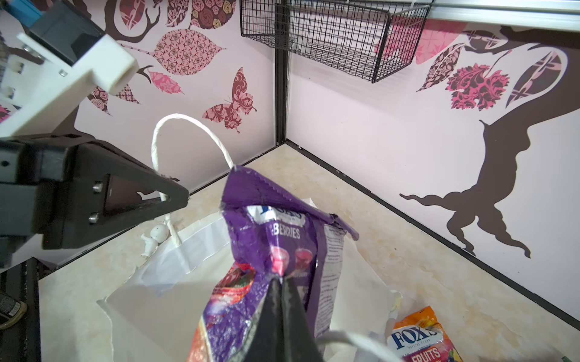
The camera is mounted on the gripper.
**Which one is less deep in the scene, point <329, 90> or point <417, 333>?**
point <417, 333>

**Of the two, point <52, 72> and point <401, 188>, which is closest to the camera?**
point <52, 72>

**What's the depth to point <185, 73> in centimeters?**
50.3 centimetres

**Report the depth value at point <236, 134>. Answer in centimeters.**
69.8 centimetres

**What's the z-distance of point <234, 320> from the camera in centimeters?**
9.3 centimetres

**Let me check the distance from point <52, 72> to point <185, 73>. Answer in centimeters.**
42.4 centimetres

